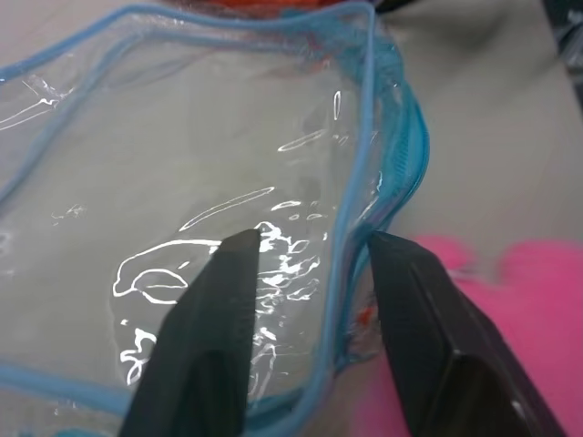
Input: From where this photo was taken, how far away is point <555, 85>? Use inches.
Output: Depth: 8.3in.
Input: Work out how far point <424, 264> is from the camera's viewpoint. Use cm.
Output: Close to 7.4cm.
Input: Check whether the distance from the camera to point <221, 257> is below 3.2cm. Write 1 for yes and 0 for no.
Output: 0
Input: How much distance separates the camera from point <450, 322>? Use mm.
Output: It's about 62mm away.
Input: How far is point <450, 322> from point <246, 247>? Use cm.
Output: Close to 4.6cm.
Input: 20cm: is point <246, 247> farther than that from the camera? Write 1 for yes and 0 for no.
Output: 0
